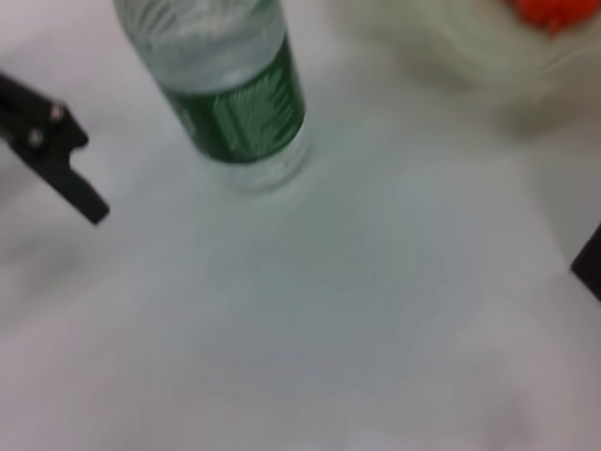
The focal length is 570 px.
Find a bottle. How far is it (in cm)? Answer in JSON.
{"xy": [218, 55], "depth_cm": 21.1}
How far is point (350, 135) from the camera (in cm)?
29.9
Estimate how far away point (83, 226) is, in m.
0.296
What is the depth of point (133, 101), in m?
0.331
